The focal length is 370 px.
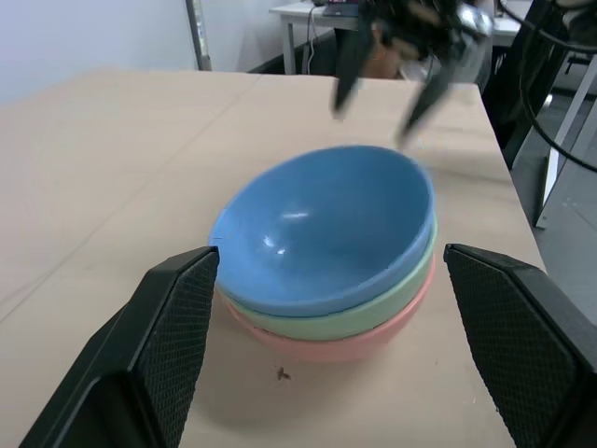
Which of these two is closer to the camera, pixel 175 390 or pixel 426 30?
pixel 175 390

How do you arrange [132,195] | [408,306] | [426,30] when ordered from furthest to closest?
[132,195] → [426,30] → [408,306]

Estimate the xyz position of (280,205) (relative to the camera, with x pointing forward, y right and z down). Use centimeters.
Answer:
(27.6, -1.4, -1.5)

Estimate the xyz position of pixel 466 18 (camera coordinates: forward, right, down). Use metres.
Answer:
(0.245, 0.114, -0.140)

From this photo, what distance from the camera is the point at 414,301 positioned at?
0.634 feet

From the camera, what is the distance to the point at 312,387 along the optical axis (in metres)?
0.22

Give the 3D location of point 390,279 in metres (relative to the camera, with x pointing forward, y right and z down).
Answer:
(0.172, 0.043, 0.025)

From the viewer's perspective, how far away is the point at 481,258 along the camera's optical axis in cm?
8.6

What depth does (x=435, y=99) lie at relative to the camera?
260 mm

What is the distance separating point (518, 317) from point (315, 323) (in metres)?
0.11

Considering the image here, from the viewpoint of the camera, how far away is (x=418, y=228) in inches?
8.60

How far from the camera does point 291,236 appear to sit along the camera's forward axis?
27.4 centimetres

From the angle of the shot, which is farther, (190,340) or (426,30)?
(426,30)

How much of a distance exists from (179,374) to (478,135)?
0.51 metres

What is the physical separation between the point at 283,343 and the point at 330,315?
37 mm

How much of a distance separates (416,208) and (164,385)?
0.19 m

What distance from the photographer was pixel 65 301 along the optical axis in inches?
11.11

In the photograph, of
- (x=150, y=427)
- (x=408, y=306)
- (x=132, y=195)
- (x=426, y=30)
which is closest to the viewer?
(x=150, y=427)

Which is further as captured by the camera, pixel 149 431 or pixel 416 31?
pixel 416 31

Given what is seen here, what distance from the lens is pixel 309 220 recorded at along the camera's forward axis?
10.90 inches

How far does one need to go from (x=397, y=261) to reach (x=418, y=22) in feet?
0.61

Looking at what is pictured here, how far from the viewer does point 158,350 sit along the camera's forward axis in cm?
6.3

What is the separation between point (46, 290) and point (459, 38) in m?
0.36
